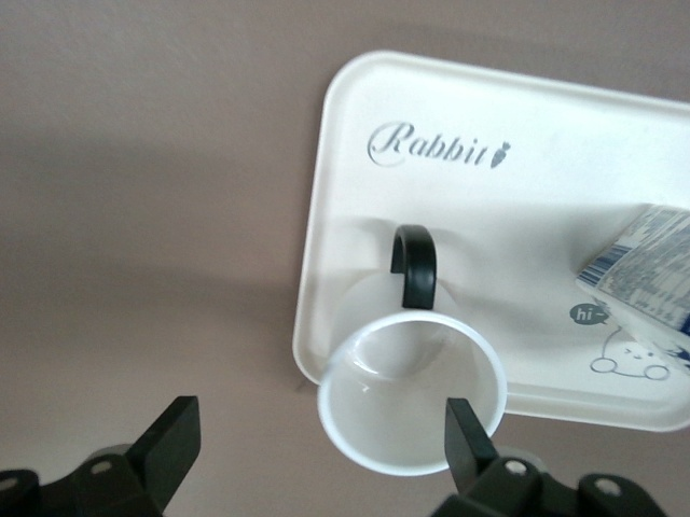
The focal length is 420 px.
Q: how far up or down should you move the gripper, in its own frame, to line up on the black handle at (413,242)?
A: 0.068 m up
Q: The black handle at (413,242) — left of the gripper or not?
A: nope
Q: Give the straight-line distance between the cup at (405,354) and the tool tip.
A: 0.138 m
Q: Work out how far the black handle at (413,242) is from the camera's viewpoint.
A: 0.211 m
